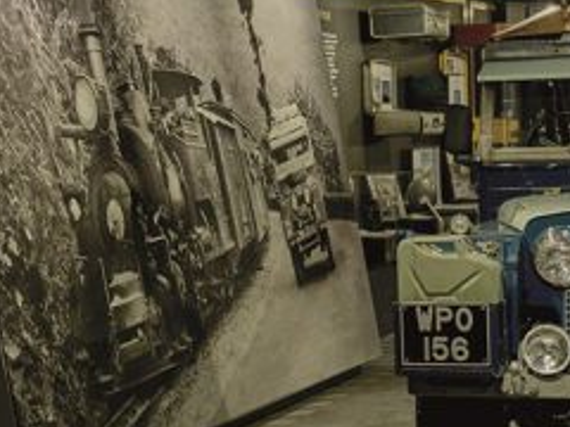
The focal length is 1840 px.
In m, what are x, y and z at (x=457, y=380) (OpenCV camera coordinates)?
(0.78, 0.76, 8.46)

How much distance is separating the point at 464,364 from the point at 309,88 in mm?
5676

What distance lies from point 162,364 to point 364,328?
4050mm

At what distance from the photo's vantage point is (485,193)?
993 centimetres

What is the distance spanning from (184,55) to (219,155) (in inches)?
28.6

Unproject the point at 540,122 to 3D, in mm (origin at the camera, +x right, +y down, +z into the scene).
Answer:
(1347, -483, 9916)

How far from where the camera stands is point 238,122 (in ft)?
40.1

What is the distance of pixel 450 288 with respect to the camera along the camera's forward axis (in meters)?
8.46

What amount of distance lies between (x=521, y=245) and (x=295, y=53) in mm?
5149

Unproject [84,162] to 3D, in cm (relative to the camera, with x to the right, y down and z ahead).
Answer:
(-107, -27, 980)

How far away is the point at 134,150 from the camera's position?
10456 mm

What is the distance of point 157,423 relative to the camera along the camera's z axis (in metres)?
10.2

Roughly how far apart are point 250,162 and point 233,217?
0.62 m

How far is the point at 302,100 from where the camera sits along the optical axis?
1361cm

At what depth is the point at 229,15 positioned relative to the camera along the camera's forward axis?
12.3 metres

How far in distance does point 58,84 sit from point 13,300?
1.44 meters

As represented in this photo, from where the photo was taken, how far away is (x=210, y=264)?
37.0 ft

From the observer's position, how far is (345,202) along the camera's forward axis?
46.8 feet

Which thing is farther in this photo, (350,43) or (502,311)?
(350,43)
